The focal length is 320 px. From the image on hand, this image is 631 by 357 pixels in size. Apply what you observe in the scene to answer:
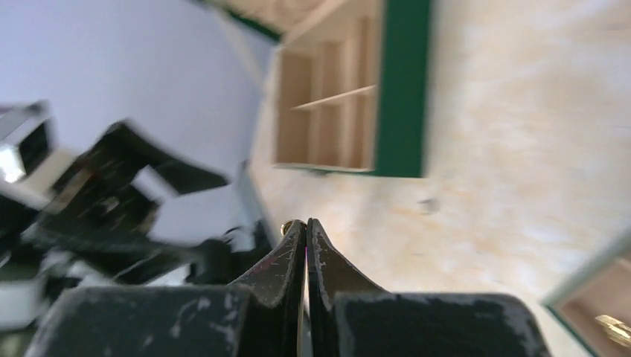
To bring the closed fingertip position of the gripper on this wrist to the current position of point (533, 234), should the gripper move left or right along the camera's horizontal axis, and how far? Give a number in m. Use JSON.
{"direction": "right", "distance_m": 0.145}

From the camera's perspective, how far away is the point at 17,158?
243mm

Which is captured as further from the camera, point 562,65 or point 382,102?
point 382,102

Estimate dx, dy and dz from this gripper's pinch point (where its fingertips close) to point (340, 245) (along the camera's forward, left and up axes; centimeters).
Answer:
(25.4, -3.5, -6.0)

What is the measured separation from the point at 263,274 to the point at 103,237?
246 mm

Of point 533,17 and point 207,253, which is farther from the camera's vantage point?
point 207,253

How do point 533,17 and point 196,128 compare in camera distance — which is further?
point 196,128

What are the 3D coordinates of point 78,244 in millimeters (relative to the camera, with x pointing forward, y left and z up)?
(254, 189, -51)

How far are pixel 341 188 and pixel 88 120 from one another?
56.1 centimetres

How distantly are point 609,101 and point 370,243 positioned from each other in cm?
23.2

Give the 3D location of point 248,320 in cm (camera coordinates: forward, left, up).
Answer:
(3.4, 0.7, -1.5)

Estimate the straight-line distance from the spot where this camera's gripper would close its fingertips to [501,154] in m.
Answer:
0.16

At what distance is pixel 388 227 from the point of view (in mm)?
326

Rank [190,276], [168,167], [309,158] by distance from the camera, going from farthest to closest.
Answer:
[190,276]
[309,158]
[168,167]

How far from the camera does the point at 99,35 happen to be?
22.39 inches

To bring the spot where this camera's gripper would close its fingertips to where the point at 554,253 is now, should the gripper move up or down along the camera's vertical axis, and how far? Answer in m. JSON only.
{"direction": "down", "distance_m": 0.024}

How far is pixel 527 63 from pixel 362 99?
0.17 m

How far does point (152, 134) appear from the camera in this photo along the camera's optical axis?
0.71 meters

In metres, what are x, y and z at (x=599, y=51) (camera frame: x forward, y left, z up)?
(0.176, -0.157, 0.071)

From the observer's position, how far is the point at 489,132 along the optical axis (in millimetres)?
231

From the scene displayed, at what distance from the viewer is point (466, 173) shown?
24.7cm

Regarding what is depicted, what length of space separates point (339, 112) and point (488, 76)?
0.19 metres

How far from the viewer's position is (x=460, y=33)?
0.824 ft

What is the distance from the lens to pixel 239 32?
2.175 ft

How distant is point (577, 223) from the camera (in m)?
0.18

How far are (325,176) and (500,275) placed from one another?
0.25m

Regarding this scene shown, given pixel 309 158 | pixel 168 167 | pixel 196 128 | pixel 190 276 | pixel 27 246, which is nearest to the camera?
pixel 27 246
